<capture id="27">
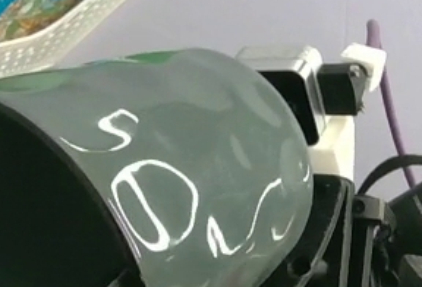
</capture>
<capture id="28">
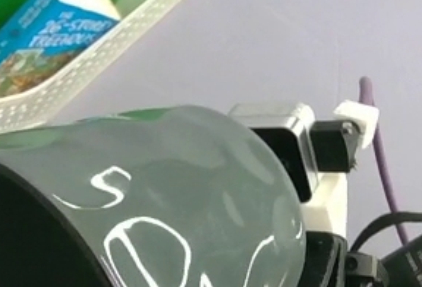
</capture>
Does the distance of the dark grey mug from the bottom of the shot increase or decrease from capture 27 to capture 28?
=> Decrease
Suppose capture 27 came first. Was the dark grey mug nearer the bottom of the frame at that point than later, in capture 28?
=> No
